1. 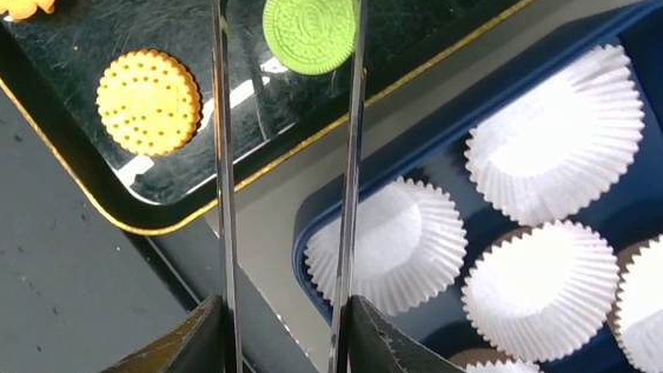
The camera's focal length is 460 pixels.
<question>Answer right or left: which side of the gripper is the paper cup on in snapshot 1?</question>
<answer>right</answer>
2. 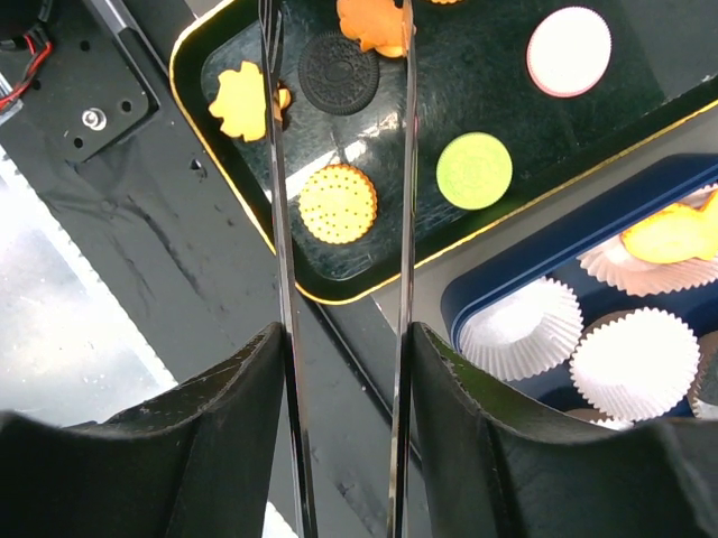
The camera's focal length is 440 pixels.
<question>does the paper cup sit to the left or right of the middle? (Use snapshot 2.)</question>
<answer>right</answer>
